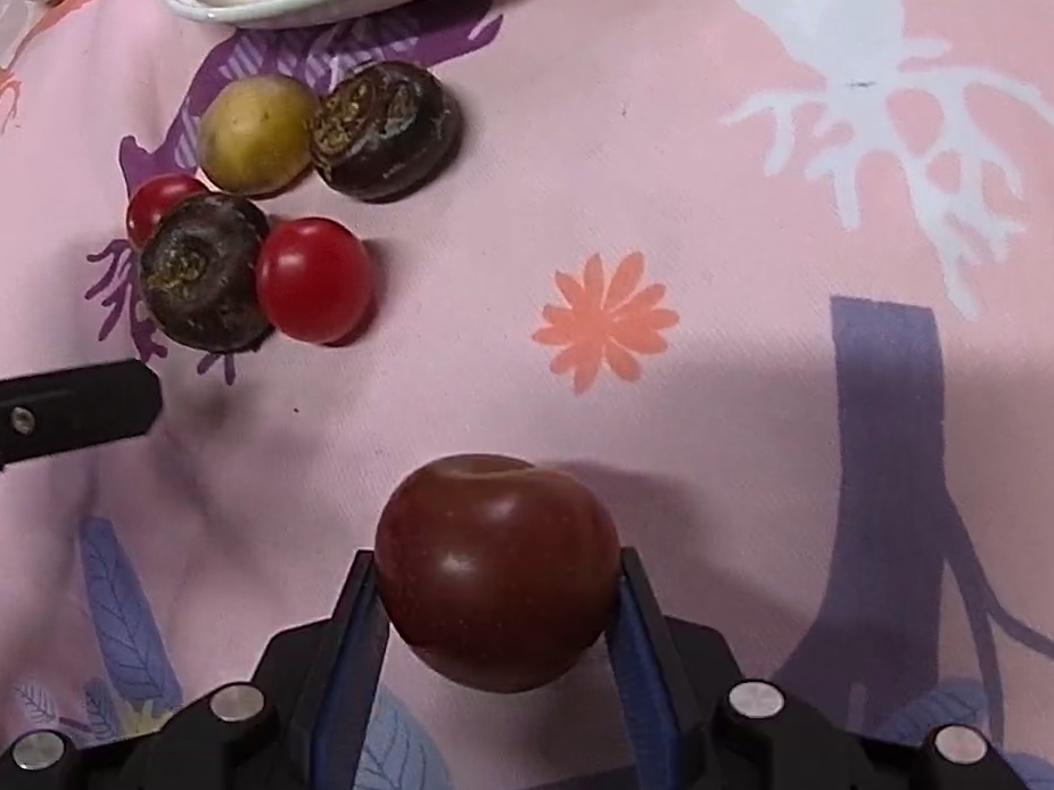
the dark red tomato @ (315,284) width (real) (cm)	2.8
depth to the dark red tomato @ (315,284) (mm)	158
